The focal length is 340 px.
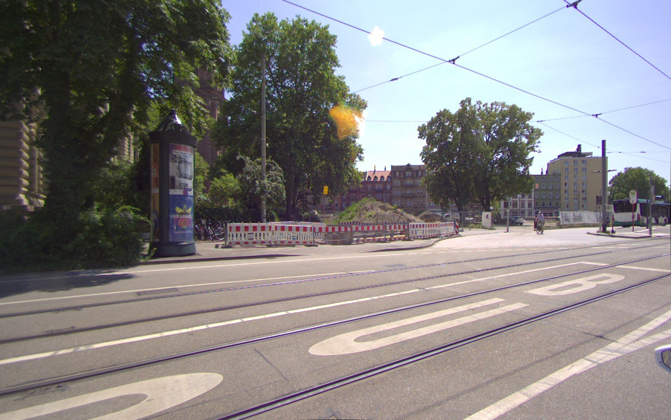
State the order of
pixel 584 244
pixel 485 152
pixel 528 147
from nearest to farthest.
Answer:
1. pixel 584 244
2. pixel 485 152
3. pixel 528 147

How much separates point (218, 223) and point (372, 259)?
12265mm

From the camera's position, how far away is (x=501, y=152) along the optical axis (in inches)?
2500

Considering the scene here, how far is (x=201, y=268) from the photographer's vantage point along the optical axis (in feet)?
30.9

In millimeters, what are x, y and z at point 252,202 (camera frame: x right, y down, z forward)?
(-6008, -689, 24056)

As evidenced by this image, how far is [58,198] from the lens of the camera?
34.6 feet

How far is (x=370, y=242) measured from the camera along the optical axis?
1880 centimetres

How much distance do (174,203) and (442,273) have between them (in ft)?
31.5

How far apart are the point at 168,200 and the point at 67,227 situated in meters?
3.00

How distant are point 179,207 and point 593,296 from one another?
487 inches

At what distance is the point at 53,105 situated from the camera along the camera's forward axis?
1044cm

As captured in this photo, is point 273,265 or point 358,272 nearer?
point 358,272

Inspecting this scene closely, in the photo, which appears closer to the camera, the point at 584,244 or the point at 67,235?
the point at 67,235

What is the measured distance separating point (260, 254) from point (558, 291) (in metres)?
9.86

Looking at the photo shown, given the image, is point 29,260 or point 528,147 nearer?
point 29,260

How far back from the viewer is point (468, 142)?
5398 cm

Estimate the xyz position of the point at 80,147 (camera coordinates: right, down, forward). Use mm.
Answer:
(-8460, -2051, 11305)

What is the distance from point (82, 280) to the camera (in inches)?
306

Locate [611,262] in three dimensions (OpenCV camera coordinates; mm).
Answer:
(8205, 1442, 10319)

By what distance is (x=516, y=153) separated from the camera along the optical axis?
56708mm

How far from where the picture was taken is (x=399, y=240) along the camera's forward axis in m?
20.2

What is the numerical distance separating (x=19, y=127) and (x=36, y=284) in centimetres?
1108

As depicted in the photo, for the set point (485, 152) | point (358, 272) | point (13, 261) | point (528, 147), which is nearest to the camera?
point (358, 272)
